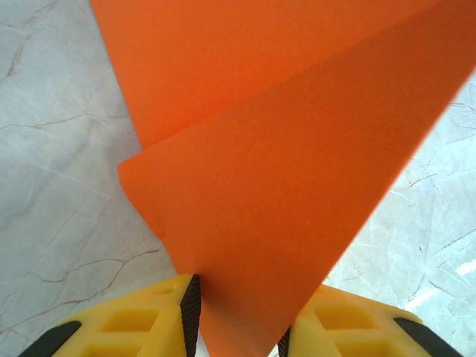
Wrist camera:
Fingertips: closer than 9.4 centimeters to the orange sheet located at (255,196)?
yes
